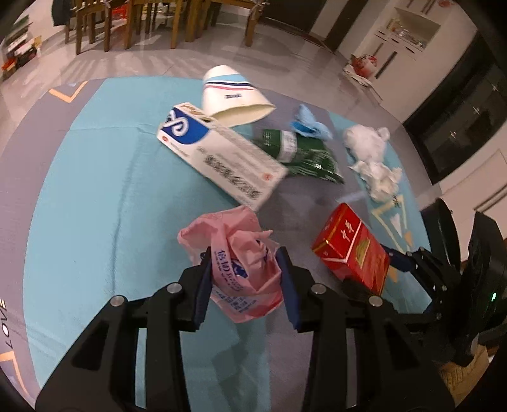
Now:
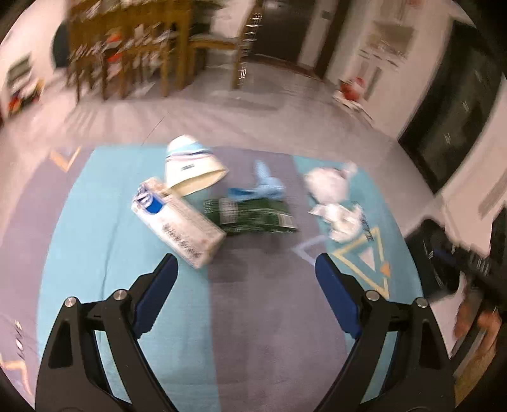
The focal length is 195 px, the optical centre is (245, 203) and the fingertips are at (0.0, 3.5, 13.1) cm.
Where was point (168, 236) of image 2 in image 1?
[212, 170]
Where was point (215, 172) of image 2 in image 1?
[263, 106]
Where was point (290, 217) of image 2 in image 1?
[338, 167]
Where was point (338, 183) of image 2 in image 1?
[379, 143]
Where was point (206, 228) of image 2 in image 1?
[267, 161]
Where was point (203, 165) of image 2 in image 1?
[250, 97]
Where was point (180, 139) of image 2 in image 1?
[219, 68]
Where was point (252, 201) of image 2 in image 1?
[311, 140]
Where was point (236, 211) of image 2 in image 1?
[295, 148]
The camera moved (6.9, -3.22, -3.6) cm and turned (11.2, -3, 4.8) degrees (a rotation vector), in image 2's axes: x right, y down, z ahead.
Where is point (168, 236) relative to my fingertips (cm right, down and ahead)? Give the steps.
Match in image 1: (212, 170)
Lens distortion: too large to triangulate
Depth ≈ 21.7 cm
Right of the camera ≈ -9.2 cm
Down from the camera ≈ 3.9 cm
From the fingertips = (right, down, depth) - fingertips = (-9.2, 3.9, 21.7) - (0.0, 3.5, 13.1) = (-9.2, 0.4, 8.6) cm
Between the fingers? no
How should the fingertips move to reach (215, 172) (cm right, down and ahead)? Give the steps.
Match in image 1: (263, 106)
Lens distortion: small
With the camera's turn undone = (263, 106) rotated by (-11.2, 3, -4.8) degrees = (266, 148)
Shift in x = 266 - 215 = 51 px
Pixels from centre = 266 - 245 = 21 px
Depth = (focal length × move right - pixels from centre × move ahead) / shift = (195 × 6.9 - 21 × (-3.6)) / 51 = (1345.5 - (-75.6)) / 51 = 1421.1 / 51 = 27.9 cm
Right of the camera ≈ -4.5 cm
Down from the camera ≈ -4.6 cm
From the fingertips = (right, down, depth) - fingertips = (-4.5, -4.6, 27.9) - (0.0, 3.5, 13.1) = (-4.5, -8.1, 14.8) cm
Between the fingers? no
